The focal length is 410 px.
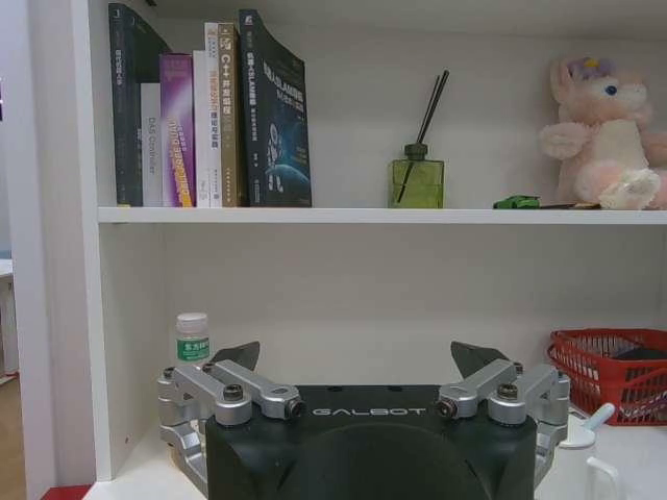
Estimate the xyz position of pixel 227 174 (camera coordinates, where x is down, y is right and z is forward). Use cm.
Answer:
(-10.7, -14.0, 53.4)

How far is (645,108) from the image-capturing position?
2.225ft

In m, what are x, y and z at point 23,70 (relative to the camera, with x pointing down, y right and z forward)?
(-0.313, -0.522, 0.683)

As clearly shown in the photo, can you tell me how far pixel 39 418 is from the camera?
0.737 meters

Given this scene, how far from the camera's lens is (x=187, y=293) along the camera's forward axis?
2.430ft

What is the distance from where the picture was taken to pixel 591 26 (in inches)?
27.89

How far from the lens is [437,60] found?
0.735 metres

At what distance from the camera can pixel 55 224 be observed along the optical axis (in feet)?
2.352

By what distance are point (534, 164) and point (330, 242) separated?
0.412 m

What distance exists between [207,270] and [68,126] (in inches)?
13.52

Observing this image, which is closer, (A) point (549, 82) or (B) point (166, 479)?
(B) point (166, 479)

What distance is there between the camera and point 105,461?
0.492 m

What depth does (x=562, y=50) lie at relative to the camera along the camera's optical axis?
753 mm

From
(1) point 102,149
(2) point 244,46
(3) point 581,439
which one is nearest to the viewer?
(3) point 581,439

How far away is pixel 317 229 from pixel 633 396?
0.583 metres

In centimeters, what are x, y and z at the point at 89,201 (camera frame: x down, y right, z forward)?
(-5.1, -22.7, 37.6)

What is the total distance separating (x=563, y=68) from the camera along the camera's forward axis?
717mm

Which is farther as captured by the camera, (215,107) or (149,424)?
(149,424)

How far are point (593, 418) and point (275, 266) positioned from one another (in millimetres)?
520

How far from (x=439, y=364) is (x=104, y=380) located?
568 millimetres

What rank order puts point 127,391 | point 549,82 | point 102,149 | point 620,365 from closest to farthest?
1. point 102,149
2. point 127,391
3. point 620,365
4. point 549,82

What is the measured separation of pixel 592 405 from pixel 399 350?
332 mm
